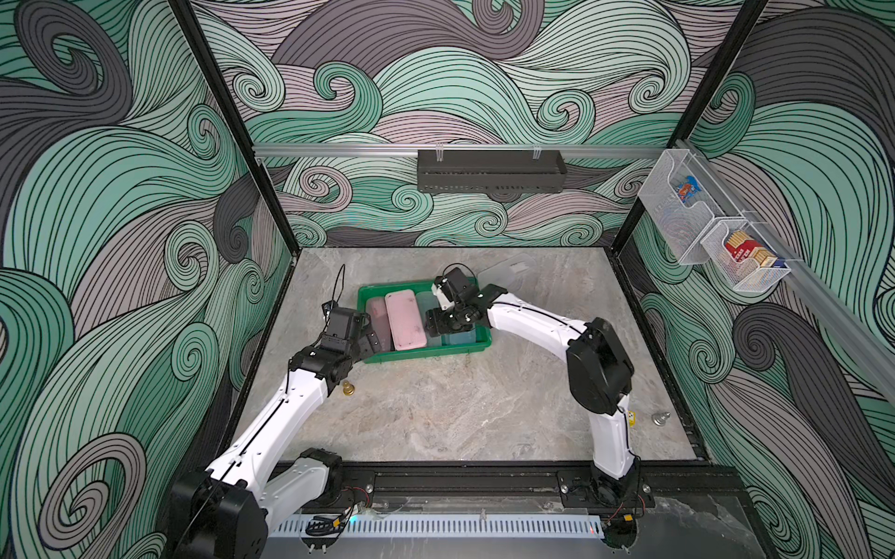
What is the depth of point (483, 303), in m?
0.66
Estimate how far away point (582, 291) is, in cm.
111.6
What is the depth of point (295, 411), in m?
0.49
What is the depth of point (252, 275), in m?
1.01
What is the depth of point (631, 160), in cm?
101.7
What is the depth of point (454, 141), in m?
0.98
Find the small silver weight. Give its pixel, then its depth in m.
(658, 419), 0.831 m
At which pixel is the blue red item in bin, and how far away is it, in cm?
(685, 191), 85.6 cm
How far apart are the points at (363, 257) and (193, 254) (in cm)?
52.7
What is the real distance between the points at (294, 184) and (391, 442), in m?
0.82
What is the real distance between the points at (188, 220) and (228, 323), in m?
0.29
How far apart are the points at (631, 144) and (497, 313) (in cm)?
71.9
